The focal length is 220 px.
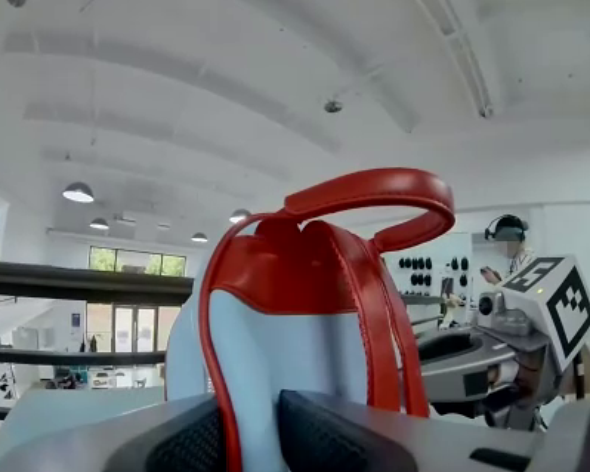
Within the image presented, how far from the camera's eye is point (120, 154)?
4.430 m

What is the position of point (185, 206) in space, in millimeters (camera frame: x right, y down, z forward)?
(-3693, -1120, 7165)

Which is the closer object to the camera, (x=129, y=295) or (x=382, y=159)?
(x=129, y=295)

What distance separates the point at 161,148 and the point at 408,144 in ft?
17.338

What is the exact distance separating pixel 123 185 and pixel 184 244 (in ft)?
10.714

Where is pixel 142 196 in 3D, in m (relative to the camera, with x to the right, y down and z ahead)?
(-4.753, -1.457, 6.214)

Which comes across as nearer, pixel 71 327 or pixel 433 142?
pixel 433 142

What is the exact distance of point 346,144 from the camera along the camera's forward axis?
483.1 cm

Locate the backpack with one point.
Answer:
(287, 333)

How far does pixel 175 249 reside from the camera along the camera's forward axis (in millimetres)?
7997

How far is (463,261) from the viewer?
4.638m

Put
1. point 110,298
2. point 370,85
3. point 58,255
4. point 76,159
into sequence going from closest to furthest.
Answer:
point 110,298 → point 370,85 → point 76,159 → point 58,255

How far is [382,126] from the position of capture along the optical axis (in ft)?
13.482

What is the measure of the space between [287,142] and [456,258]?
4.635m

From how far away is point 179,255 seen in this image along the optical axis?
8271mm

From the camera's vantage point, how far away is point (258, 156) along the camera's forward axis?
17.528ft

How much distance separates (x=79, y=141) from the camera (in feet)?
11.757

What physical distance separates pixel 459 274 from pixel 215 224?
786.6cm
